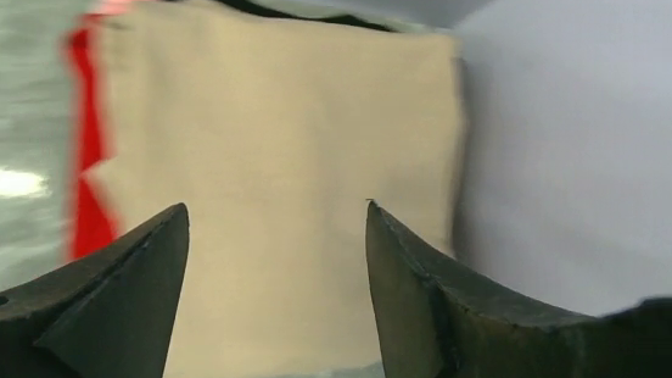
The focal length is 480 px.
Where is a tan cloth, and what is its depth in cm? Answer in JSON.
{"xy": [273, 123], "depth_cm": 30.6}
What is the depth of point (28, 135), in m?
0.350
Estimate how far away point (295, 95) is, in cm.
31.1
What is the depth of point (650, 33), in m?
0.245
